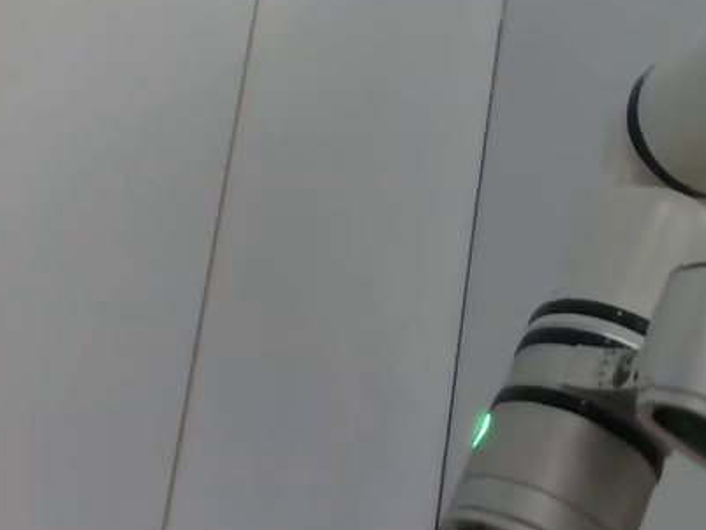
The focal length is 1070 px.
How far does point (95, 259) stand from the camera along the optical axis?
0.598 meters

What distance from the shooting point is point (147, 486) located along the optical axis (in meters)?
0.633

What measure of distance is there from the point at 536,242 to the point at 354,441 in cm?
28.6

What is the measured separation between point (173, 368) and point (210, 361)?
0.122 ft

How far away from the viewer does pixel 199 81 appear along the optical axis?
2.232 feet

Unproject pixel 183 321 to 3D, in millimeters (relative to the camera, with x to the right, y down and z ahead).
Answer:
(-106, 35, 665)

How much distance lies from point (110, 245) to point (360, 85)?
317 mm

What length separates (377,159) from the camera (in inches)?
34.62

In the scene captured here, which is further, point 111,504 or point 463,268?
point 463,268

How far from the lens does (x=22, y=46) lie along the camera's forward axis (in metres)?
0.553

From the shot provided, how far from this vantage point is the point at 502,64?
108.0 cm

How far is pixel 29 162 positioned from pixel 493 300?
55.4 cm

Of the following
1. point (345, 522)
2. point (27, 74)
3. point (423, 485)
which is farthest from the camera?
point (423, 485)

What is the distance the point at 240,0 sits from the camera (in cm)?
71.8

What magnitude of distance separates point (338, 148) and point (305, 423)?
21.2 cm

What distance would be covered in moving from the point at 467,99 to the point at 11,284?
1.918ft

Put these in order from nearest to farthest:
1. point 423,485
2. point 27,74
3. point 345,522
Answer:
1. point 27,74
2. point 345,522
3. point 423,485

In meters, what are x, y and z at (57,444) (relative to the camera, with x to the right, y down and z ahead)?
(-0.159, 0.097, 0.571)

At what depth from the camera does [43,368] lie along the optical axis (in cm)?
56.2

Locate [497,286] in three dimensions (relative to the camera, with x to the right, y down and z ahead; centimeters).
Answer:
(13.6, 2.0, 101.5)

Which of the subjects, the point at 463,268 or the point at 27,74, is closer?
the point at 27,74

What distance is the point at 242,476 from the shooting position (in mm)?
716

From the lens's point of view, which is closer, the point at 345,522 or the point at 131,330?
the point at 131,330
